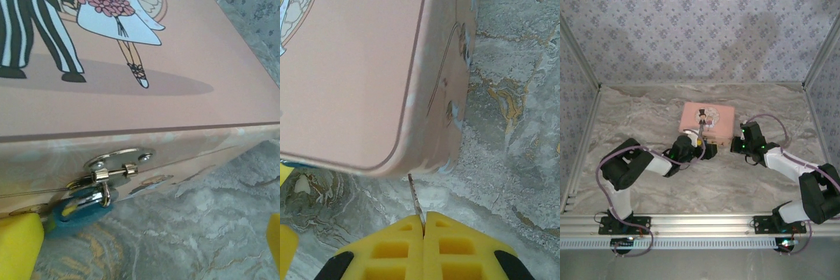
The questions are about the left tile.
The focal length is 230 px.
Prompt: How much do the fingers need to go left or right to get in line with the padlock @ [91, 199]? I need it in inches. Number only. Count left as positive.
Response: 0.9

